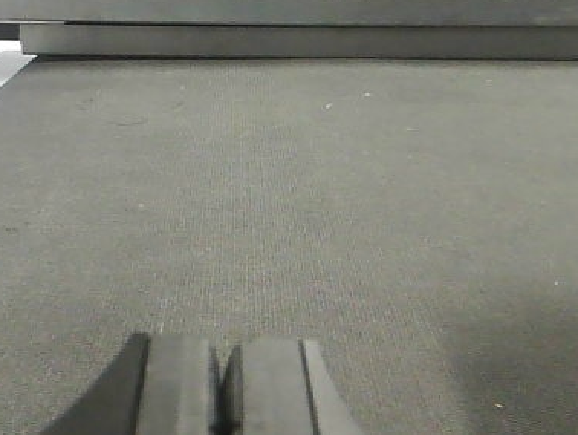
Prompt: Find the depth of the dark mat seen at 269,199. A rough figure will do.
Response: about 553 mm

Prompt: How far does the spot at pixel 43,120 lie from the point of view of this shot? A rough figure will do.
Response: about 727 mm

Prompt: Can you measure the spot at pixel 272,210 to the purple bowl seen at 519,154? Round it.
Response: no purple bowl visible

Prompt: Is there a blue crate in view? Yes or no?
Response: no

